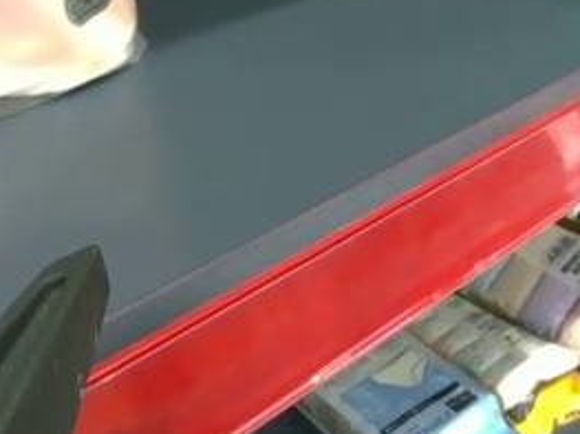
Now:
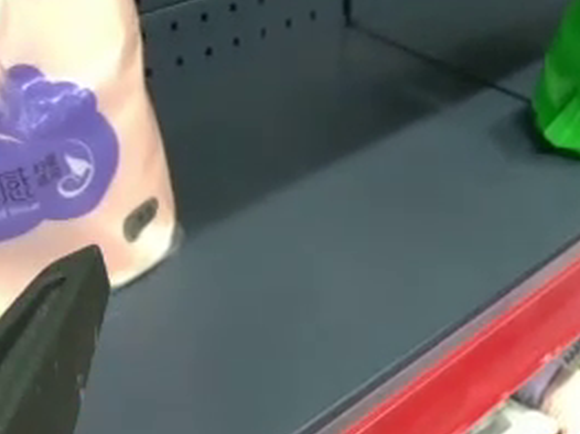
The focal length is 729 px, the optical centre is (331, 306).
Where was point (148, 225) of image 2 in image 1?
[99, 13]
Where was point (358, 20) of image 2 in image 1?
out of view
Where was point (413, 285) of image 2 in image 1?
[429, 87]
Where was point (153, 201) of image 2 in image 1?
out of view
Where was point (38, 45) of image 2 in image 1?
out of view
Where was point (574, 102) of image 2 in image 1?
out of view
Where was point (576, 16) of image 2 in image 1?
out of view
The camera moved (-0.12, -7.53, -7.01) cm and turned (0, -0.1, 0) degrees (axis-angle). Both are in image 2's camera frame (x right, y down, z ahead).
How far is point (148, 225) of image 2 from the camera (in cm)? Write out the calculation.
In image 1: (99, 13)
Lens distortion: small
With the camera's turn undone = (99, 13) rotated by (0, 0.1, 0) degrees = (100, 13)
Disparity in y = 13 − 225 = -212 px
Pixels from centre = 13 − 306 = -293 px
Depth = (focal length × move down − pixels from centre × move ahead) ÷ disparity = (729 × (-7.53) − (-293) × (-7.01)) ÷ (-212) = (-5489.37 − 2053.93) ÷ (-212) = -7543.3 ÷ (-212) = 35.6 cm
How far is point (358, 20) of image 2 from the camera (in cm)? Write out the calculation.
In image 1: out of view, so can't triangulate
Estimated depth ≈ 61.8 cm
